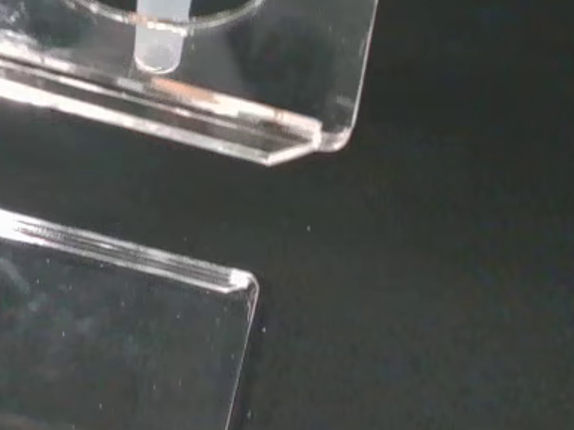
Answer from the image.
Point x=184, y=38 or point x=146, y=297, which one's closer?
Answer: Point x=184, y=38
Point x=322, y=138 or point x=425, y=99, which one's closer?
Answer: Point x=322, y=138
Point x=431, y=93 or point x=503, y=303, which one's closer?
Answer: Point x=503, y=303
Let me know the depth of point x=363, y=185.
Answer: About 15.4 inches
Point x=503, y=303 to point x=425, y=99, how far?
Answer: About 4.3 inches
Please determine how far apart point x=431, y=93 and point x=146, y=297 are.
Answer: About 6.9 inches
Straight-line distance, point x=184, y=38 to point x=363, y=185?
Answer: About 9.4 inches
